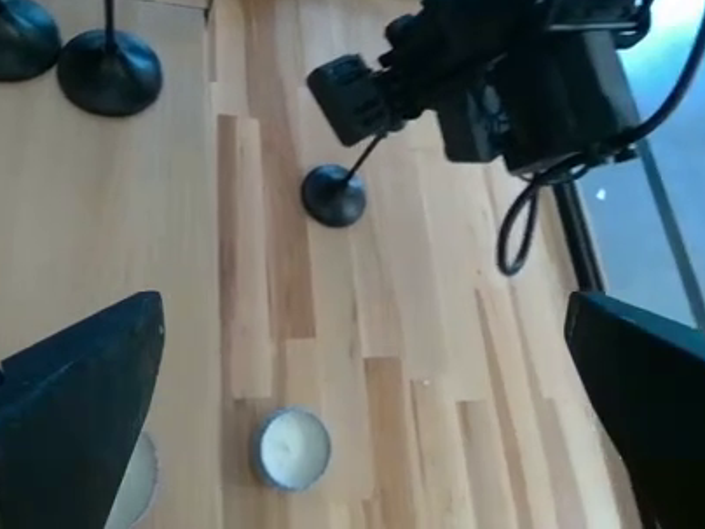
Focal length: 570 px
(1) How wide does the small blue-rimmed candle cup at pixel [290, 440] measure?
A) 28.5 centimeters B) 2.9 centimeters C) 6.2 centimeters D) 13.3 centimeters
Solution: C
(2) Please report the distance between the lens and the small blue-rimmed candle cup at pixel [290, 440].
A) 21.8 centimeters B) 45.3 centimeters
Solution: B
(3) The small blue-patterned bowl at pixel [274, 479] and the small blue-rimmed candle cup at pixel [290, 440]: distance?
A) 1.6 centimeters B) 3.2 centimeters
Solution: B
